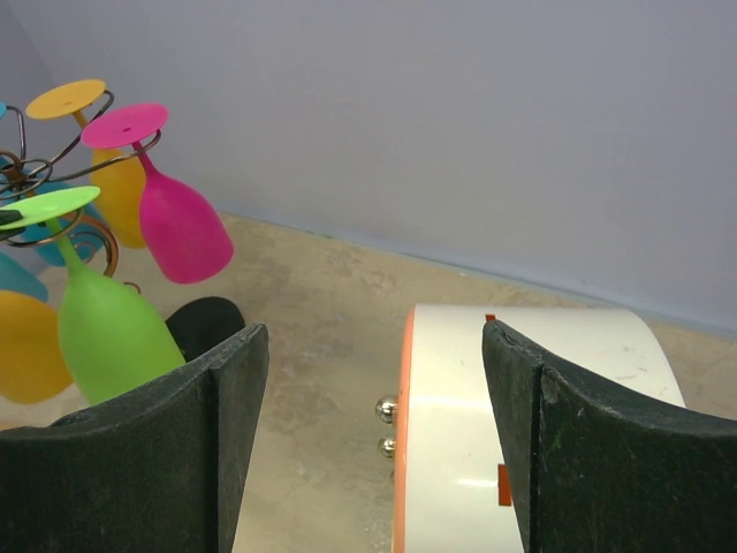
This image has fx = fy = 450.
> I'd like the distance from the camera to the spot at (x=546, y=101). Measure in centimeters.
Roughly 48 centimeters.
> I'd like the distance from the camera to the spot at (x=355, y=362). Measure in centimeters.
Somewhere near 60 centimeters.
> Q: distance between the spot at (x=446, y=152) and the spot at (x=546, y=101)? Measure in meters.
Best guess: 0.14 meters.
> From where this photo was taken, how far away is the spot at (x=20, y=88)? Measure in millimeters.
Approximately 751 millimeters.
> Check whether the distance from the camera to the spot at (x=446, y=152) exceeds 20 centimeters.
yes
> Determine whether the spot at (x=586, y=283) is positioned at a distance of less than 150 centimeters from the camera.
yes
